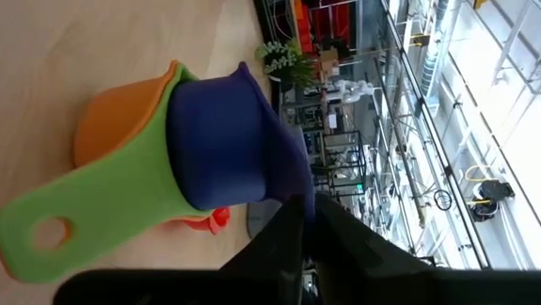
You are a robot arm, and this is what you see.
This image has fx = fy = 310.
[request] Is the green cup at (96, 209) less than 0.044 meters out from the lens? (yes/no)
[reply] no
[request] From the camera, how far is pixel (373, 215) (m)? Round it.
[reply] approx. 4.7 meters
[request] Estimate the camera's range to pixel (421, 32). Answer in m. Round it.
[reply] approx. 4.3 meters
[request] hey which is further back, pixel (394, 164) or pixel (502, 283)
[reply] pixel (394, 164)
